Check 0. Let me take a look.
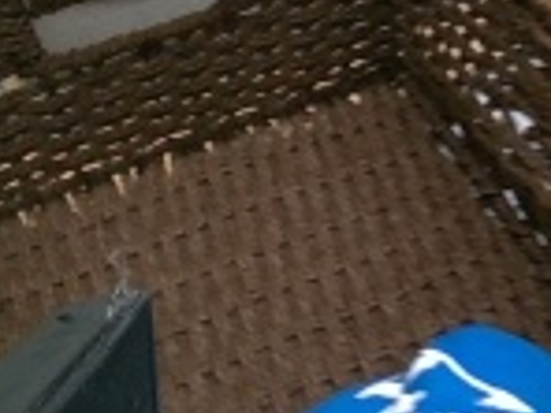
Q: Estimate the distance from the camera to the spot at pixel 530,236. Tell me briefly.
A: Approximately 337 mm.
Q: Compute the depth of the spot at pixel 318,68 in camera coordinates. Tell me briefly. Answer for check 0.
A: About 424 mm.
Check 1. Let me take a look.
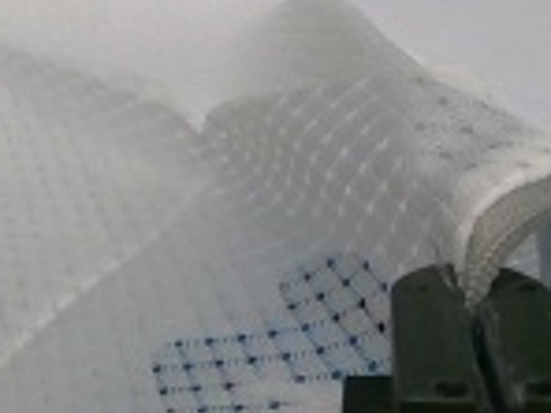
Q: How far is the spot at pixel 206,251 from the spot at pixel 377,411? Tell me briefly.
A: That's roughly 159 mm.
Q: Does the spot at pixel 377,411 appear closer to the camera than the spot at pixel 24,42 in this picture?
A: Yes.
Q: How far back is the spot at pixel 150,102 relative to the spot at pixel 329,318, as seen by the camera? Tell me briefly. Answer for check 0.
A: Approximately 75 mm.
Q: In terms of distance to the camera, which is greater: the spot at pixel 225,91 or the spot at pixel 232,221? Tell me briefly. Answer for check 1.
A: The more distant is the spot at pixel 225,91.
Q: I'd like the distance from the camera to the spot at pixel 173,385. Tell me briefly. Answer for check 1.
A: Roughly 207 mm from the viewpoint.
